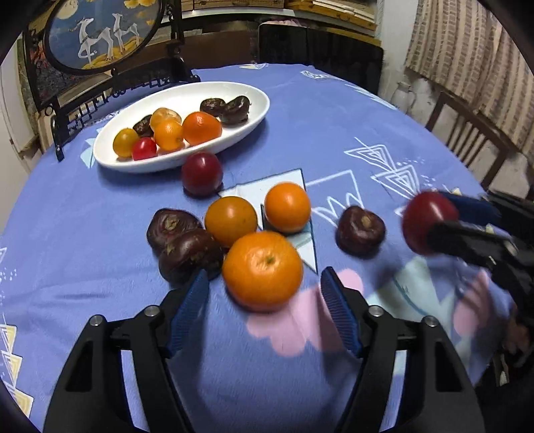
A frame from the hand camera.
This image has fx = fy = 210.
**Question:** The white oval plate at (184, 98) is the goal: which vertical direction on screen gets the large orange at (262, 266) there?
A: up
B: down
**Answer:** A: up

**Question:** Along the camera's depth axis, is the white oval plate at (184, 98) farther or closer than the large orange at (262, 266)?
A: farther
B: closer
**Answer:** A: farther

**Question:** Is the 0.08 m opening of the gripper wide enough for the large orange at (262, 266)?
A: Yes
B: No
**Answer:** A: Yes

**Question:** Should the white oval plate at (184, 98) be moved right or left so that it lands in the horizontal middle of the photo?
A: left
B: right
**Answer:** B: right

